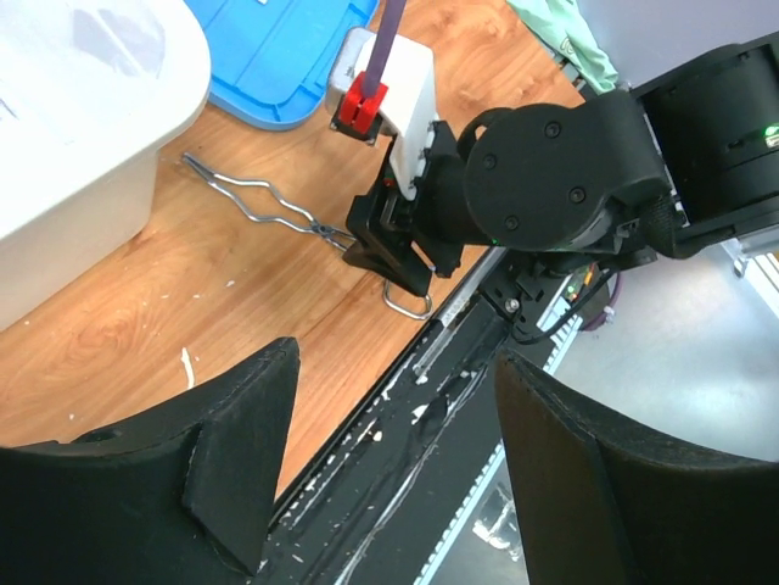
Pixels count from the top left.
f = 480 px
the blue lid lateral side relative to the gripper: left
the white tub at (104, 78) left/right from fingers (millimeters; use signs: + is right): -173
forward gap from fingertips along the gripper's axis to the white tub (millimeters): 186
